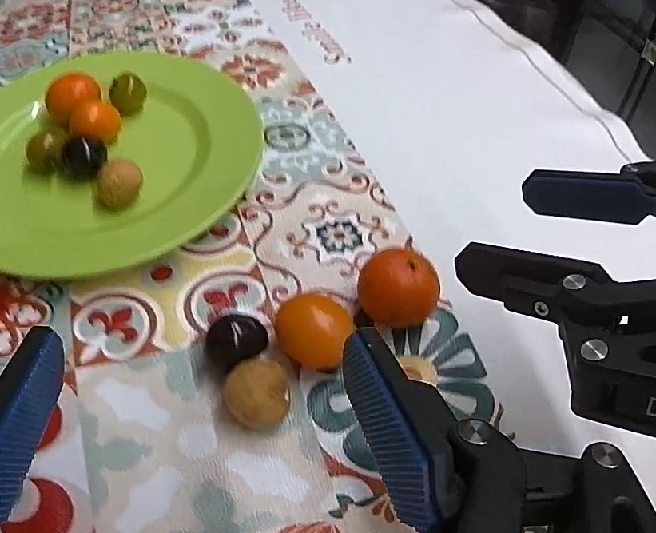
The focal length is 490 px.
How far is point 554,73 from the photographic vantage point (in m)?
0.45

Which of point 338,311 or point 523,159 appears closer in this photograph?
point 338,311

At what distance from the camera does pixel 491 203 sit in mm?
316

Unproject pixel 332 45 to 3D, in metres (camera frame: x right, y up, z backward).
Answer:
(0.011, 0.199, -0.418)

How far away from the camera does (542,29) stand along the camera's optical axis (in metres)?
1.98

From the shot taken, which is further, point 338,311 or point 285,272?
point 285,272

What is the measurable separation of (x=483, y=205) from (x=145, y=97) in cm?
24.2

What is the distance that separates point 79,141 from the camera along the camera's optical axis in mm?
254

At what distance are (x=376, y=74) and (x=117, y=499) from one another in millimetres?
364

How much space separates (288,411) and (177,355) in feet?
0.19

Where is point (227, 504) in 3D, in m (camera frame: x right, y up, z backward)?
(-0.036, -0.099, -0.183)

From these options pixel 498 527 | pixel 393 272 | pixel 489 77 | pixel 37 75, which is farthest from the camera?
pixel 489 77

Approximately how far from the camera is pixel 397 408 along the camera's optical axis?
0.10 metres

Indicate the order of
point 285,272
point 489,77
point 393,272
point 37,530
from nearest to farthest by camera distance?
point 37,530 < point 393,272 < point 285,272 < point 489,77

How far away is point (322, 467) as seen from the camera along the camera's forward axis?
20.0 centimetres

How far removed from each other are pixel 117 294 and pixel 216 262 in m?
0.06

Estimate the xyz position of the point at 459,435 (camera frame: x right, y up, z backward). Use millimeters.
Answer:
(25, -31, -86)

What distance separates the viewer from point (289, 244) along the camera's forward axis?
0.27 m

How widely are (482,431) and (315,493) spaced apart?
12.8 cm

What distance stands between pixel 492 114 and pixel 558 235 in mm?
130

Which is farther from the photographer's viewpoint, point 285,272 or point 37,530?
point 285,272

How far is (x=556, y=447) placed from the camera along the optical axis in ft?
0.72

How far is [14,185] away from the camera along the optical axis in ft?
0.84
